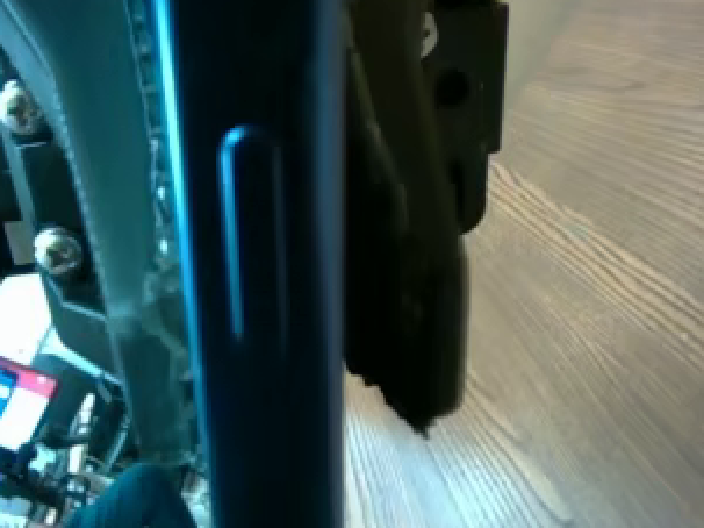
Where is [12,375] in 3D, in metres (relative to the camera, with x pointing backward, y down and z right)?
(-2.597, 0.395, -1.201)

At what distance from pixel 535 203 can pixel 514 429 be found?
230 mm

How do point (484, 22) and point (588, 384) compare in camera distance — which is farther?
point (588, 384)

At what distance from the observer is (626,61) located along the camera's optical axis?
27.38 inches

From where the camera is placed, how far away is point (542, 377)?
587 millimetres

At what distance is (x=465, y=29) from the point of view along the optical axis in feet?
0.477

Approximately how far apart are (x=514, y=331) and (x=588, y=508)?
19.4 centimetres

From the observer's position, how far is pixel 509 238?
0.726 metres

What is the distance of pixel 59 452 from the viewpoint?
2.417m

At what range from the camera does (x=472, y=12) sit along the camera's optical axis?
5.71 inches

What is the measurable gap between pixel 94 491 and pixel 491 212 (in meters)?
1.985

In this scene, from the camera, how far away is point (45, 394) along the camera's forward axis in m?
2.608

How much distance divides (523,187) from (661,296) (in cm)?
25.1

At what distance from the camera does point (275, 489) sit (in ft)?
0.185

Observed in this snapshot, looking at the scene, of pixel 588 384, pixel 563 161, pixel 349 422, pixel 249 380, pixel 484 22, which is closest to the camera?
pixel 249 380

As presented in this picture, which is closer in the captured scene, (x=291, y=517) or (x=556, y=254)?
(x=291, y=517)

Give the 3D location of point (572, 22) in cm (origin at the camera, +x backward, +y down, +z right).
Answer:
(-82.2, -25.6, 23.4)

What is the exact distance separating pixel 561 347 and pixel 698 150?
17.4cm

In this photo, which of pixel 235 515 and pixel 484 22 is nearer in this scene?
pixel 235 515

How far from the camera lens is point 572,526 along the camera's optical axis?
1.610 ft

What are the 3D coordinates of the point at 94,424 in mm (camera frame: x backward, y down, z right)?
(-2682, 585, -941)

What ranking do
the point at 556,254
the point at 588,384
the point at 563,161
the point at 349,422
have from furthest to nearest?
the point at 349,422
the point at 563,161
the point at 556,254
the point at 588,384

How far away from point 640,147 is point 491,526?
322mm
